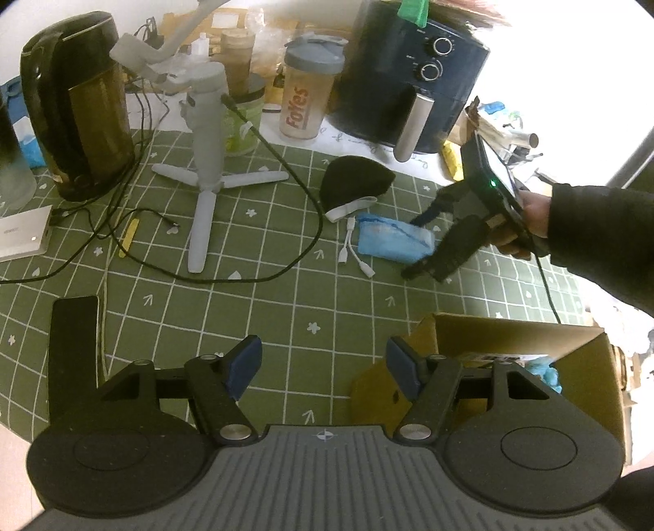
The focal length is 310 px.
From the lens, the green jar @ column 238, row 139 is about 17 in away.
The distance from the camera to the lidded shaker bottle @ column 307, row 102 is 17 in.
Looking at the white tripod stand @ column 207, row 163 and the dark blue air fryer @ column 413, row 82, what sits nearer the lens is the white tripod stand.
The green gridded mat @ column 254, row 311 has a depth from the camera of 13 in.
